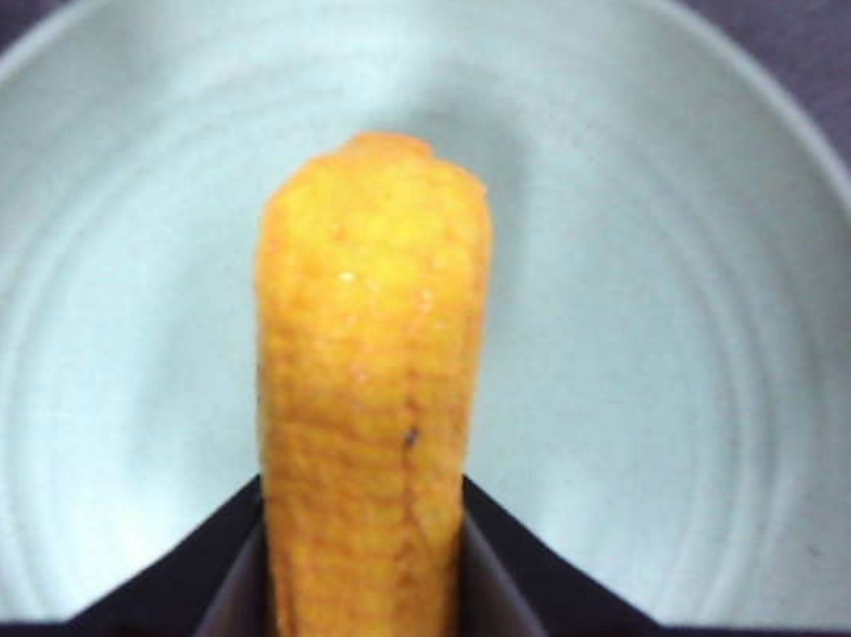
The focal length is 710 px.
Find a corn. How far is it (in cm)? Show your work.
Position in the image: (372, 386)
Edge pixels: (260, 432), (466, 432)
Apparent span = 466 - 260 = 206 px
Real span ≈ 2.9 cm
Distance = focal length * real span / apparent span = 710 * 2.9 / 206 = 10.0 cm
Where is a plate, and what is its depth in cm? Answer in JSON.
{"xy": [35, 324], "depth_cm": 14.6}
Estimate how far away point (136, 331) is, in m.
0.149
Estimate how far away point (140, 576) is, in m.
0.090
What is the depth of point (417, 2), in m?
0.134
